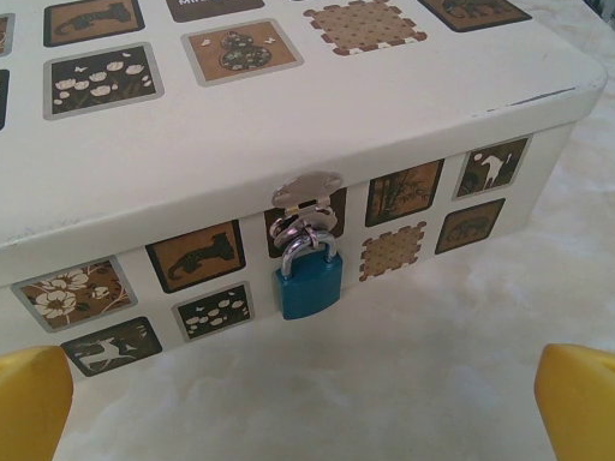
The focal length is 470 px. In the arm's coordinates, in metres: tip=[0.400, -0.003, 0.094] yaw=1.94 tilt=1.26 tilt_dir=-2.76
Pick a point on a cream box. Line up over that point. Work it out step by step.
Cream box: at (219, 127)
Going straight down, the gripper lands at: (305, 370)
Gap right in the image: about -0.025 m
Gap up in the image: about 0.076 m
Image right, in the arm's axes = (cos(yaw), sin(yaw)) = (cos(1.94), sin(1.94)) = (-0.361, 0.933)
Image up, in the arm's axes = (-sin(yaw), cos(yaw)) = (-0.933, -0.361)
Move = gap right * image right + gap up * image up = -0.025 * (-0.361, 0.933) + 0.076 * (-0.933, -0.361) = (-0.062, -0.051) m
Goal = tip + move = (0.400, -0.003) + (-0.062, -0.051) = (0.338, -0.054) m
Distance to move = sqrt((-0.062)^2 + (-0.051)^2) = 0.080 m
Lined up before moving (within 0.02 m)? 0.080 >= 0.02, so no
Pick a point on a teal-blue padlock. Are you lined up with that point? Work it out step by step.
Teal-blue padlock: at (308, 283)
Going straight down, the gripper lands at: (305, 370)
Gap right in the image: about 0.001 m
Gap up in the image: about 0.059 m
Image right, in the arm's axes = (cos(yaw), sin(yaw)) = (cos(1.94), sin(1.94)) = (-0.361, 0.933)
Image up, in the arm's axes = (-sin(yaw), cos(yaw)) = (-0.933, -0.361)
Move = gap right * image right + gap up * image up = 0.001 * (-0.361, 0.933) + 0.059 * (-0.933, -0.361) = (-0.055, -0.020) m
Goal = tip + move = (0.400, -0.003) + (-0.055, -0.020) = (0.345, -0.023) m
Distance to move = sqrt((-0.055)^2 + (-0.020)^2) = 0.059 m
Lined up (within 0.02 m)? 0.059 >= 0.02, so no
